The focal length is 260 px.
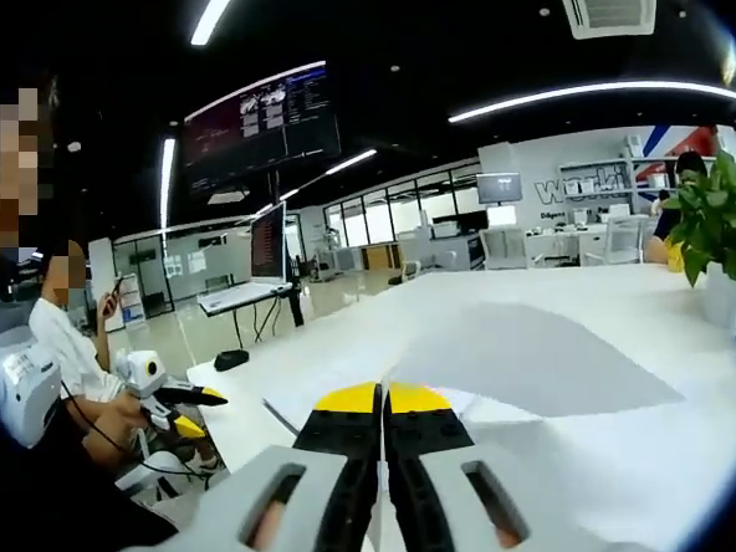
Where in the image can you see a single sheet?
[516, 361]

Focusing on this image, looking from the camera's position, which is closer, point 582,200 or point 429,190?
point 582,200

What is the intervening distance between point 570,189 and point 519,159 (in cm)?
126.5

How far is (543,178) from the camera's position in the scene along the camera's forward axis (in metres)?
4.040

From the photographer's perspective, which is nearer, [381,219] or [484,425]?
[484,425]

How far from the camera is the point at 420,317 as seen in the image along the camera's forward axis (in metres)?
0.720

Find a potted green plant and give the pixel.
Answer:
(721, 230)

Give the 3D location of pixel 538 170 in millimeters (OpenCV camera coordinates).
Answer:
(3356, -2072, 4063)

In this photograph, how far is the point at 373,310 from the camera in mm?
881

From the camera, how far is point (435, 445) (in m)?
0.063

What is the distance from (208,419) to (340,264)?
18.096 feet

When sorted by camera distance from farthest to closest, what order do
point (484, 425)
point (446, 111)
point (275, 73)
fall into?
point (446, 111) → point (275, 73) → point (484, 425)

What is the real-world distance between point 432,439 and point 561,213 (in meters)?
5.469

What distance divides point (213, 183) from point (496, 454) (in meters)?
0.982

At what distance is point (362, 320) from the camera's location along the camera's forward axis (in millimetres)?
796

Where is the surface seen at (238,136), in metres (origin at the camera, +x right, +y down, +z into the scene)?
(-0.439, -0.461, 0.705)

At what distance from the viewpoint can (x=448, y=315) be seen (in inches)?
27.31

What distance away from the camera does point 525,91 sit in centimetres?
237.2

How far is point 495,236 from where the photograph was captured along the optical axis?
2447mm
